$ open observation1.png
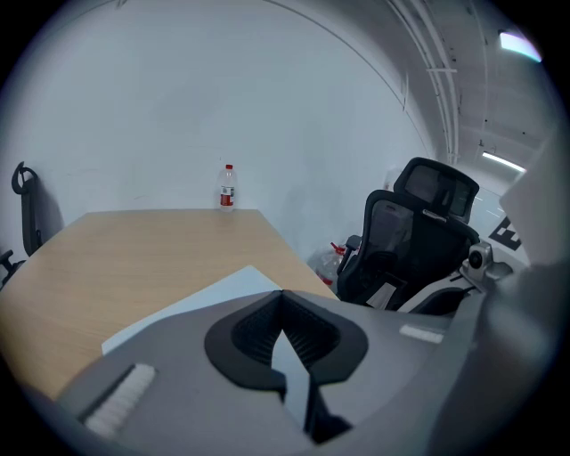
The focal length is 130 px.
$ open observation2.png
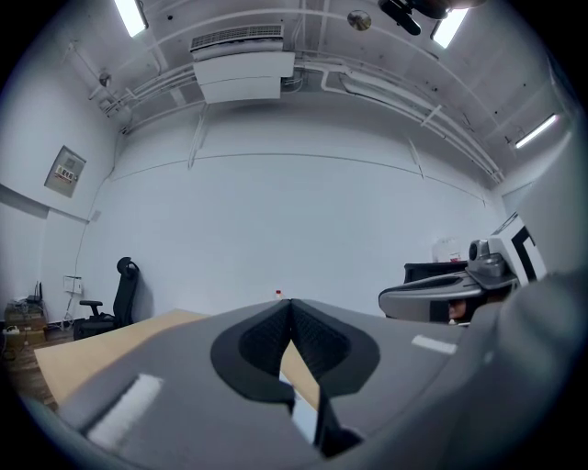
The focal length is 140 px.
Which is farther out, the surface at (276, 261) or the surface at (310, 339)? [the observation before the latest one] surface at (276, 261)
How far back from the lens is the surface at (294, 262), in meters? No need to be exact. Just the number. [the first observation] 0.37
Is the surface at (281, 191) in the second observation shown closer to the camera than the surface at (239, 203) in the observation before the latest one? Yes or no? no
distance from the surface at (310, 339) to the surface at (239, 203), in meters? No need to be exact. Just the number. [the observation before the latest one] 0.71
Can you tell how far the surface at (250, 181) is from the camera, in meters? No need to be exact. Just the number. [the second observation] 1.11
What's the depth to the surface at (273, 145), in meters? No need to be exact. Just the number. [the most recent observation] 1.22
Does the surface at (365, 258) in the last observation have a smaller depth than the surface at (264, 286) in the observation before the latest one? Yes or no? no
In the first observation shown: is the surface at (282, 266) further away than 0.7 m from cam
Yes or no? no
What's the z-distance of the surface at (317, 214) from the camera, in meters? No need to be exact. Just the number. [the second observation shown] 1.09
